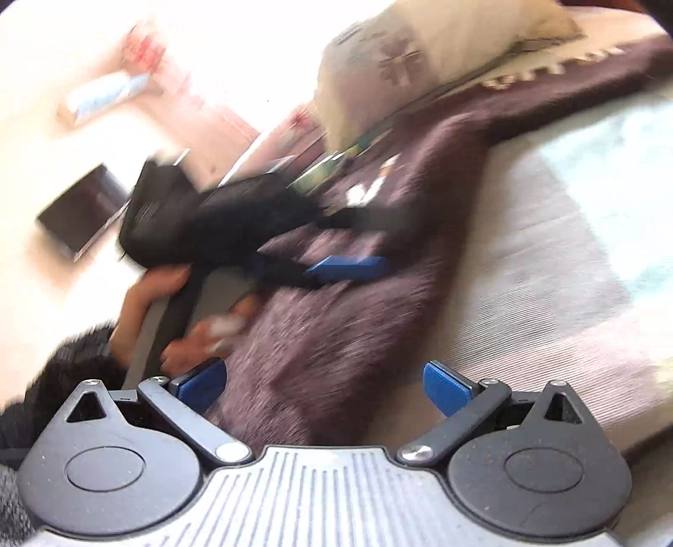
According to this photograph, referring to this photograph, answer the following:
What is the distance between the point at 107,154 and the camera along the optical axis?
6.175ft

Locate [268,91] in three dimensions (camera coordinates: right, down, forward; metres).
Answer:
(-0.517, -1.830, 2.455)

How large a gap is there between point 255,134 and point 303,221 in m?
2.862

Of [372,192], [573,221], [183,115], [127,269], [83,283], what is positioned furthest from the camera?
[183,115]

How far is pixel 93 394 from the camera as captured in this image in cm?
6.6

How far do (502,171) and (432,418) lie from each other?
243mm

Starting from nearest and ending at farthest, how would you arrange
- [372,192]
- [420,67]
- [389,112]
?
[372,192] → [420,67] → [389,112]

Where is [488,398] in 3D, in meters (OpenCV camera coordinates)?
(0.045, 0.030, 0.075)

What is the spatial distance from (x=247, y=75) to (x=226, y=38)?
454 millimetres

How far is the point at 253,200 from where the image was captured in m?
0.141

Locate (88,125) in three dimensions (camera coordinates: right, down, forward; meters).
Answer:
(-1.971, -1.371, 1.792)

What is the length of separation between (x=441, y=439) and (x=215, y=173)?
10.190 ft

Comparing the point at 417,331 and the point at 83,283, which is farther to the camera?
the point at 83,283

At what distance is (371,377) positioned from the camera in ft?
0.676

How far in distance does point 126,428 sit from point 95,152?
8.887 feet

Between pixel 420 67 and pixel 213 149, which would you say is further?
pixel 213 149

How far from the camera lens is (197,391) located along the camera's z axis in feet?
0.318

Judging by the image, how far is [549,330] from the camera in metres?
0.150

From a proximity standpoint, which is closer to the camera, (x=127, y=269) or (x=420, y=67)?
(x=420, y=67)

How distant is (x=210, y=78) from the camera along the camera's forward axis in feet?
7.322

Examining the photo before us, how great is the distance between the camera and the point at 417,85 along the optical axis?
534mm

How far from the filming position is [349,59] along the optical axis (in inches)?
22.76

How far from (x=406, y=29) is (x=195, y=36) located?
278.0 centimetres
